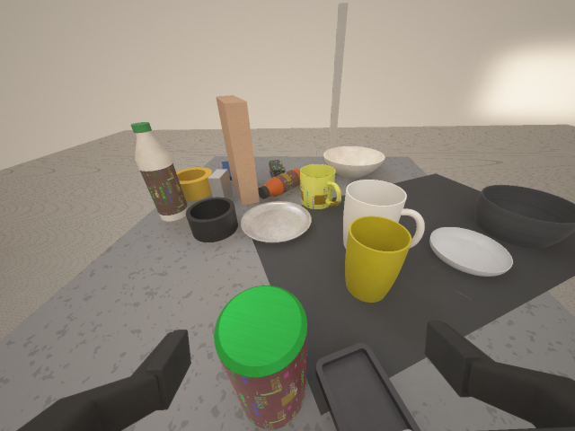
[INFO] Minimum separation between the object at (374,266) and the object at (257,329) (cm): 10.9 cm
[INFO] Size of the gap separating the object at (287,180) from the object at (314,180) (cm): 3.9 cm
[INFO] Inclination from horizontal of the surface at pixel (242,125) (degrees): 90 degrees
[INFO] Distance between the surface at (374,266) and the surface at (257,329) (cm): 15.9 cm
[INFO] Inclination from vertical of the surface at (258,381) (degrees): 1 degree
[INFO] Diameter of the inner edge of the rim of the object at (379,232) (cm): 6.7 cm
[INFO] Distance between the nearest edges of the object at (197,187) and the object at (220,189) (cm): 2.8 cm
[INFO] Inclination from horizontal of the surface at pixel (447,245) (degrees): 0 degrees
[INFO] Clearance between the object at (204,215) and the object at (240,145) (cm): 4.9 cm
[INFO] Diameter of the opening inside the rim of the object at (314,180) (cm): 7.6 cm
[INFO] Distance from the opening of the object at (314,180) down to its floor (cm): 7.7 cm
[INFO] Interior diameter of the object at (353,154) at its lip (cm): 16.8 cm
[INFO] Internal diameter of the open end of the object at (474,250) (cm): 10.6 cm
